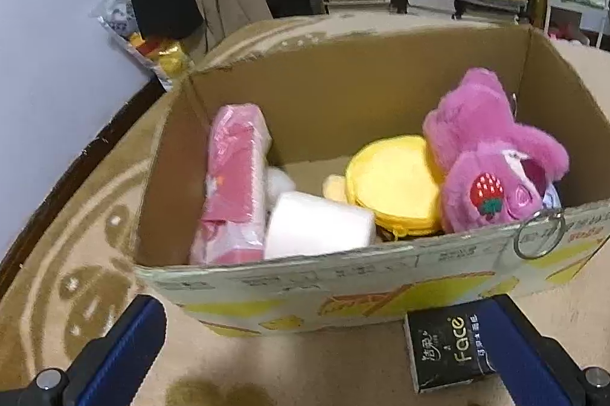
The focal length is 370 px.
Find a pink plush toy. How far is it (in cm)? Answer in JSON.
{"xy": [491, 153], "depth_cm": 16.8}
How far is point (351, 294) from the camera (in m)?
0.173
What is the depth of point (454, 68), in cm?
24.0
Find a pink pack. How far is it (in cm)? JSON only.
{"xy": [238, 183], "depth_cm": 22.2}
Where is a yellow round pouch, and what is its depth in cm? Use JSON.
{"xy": [395, 183], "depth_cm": 23.2}
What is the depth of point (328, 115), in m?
0.270
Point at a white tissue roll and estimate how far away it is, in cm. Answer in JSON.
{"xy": [319, 228], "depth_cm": 18.1}
